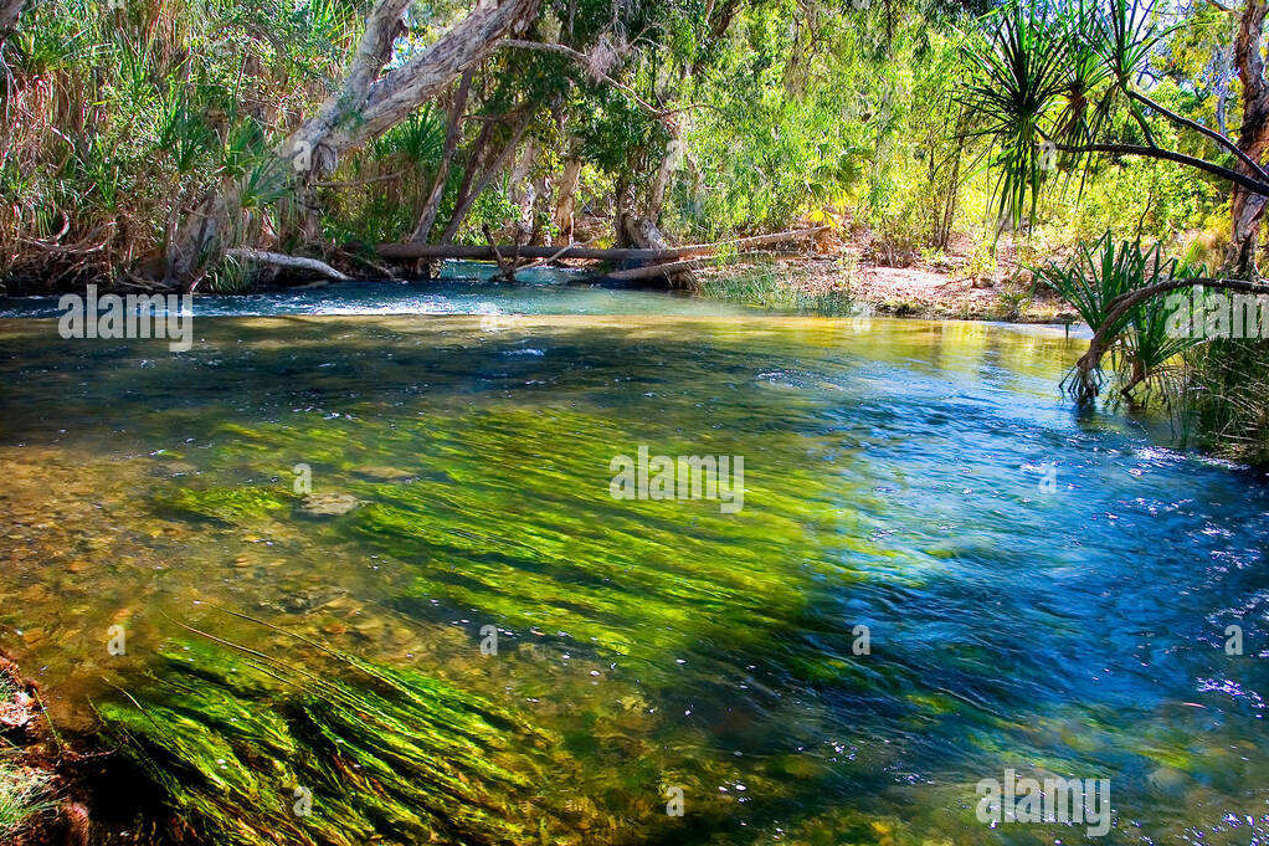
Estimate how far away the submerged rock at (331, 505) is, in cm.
501.2
